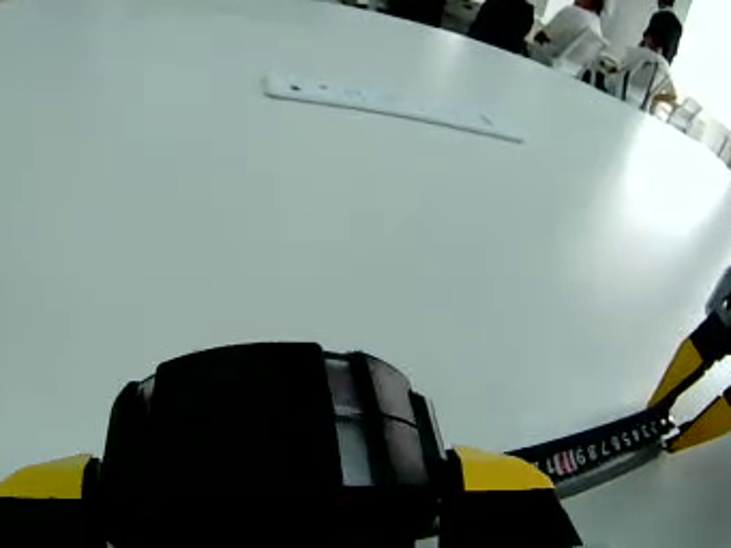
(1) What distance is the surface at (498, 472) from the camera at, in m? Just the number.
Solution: 0.094
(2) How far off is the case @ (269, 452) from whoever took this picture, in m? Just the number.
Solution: 0.070
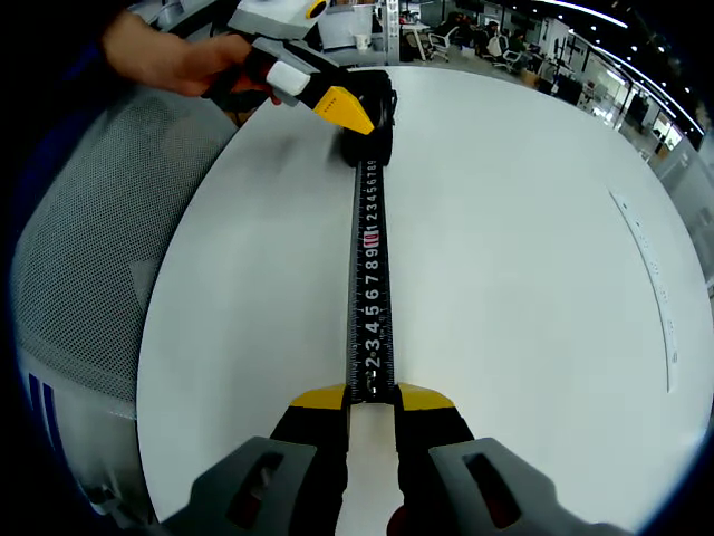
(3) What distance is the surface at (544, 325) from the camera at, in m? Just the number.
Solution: 0.132
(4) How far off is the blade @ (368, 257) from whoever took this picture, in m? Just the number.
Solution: 0.144
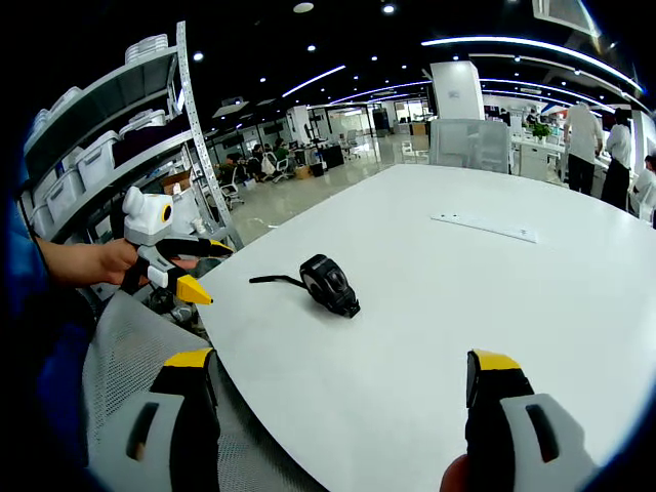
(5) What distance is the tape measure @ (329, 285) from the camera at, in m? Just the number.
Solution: 0.329
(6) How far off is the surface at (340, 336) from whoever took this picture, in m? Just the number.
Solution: 0.309
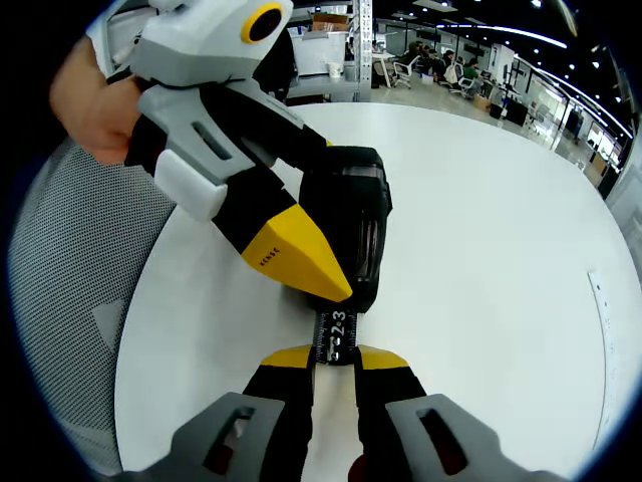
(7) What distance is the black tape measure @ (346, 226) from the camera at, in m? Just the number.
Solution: 0.100
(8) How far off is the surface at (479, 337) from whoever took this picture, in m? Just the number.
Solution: 0.117
